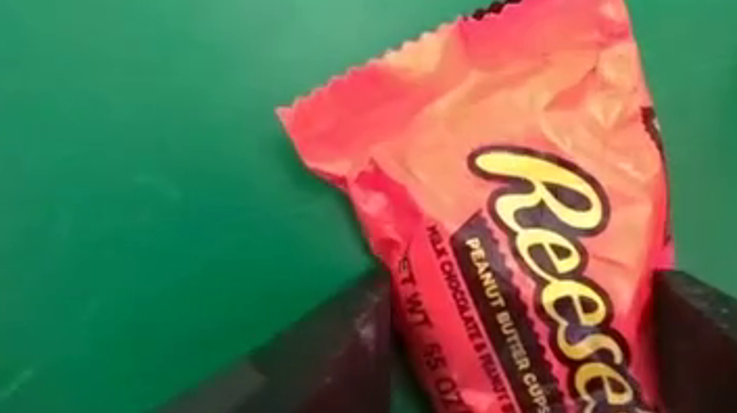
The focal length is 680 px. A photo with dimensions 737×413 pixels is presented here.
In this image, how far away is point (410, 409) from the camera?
4.10 inches

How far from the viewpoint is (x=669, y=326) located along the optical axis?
9.3 centimetres

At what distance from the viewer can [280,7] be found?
10.4 centimetres

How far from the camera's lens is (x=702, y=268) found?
114mm

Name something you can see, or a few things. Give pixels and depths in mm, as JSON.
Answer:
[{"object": "green table mat", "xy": [38, 69], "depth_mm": 100}]

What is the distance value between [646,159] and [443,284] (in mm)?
34

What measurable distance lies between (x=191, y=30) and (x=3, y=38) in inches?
0.96

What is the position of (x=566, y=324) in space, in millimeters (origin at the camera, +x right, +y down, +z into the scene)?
(27, 16, 91)

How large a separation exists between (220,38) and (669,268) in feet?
0.25

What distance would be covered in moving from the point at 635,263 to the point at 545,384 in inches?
0.82

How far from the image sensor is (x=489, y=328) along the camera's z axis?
3.63 inches

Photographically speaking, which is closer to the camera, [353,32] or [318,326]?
[318,326]

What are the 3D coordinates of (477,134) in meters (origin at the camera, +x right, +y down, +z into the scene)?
(0.015, -0.010, 0.092)

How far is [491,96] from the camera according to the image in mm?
92

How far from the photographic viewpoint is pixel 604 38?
0.306 ft

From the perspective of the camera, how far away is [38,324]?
0.327 feet
